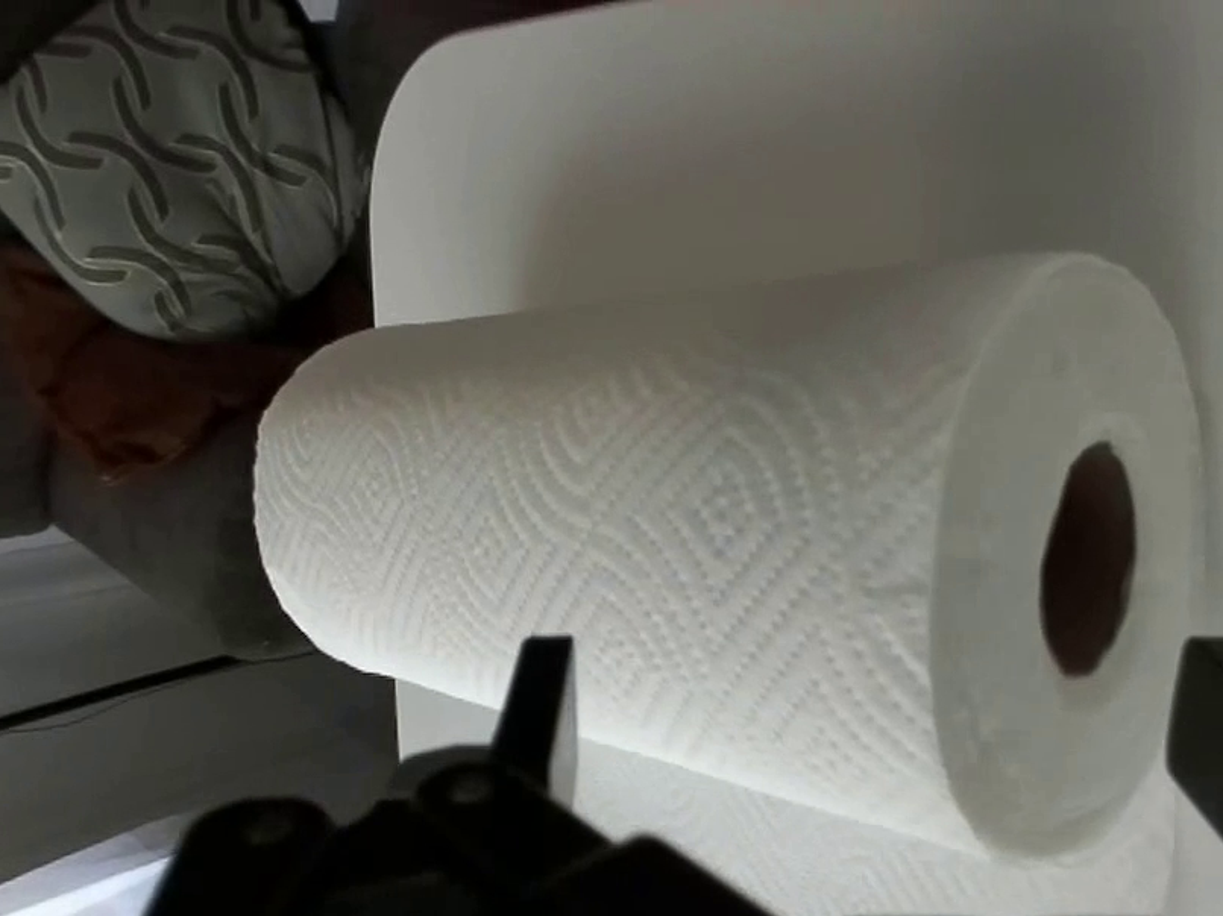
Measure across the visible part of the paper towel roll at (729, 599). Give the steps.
Real size: about 11.0 cm
Opposite edges: (729, 293), (729, 778)
Apparent size = 778 - 293 = 485 px
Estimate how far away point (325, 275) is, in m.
1.287
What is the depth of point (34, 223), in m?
1.231
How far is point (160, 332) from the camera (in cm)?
121.0
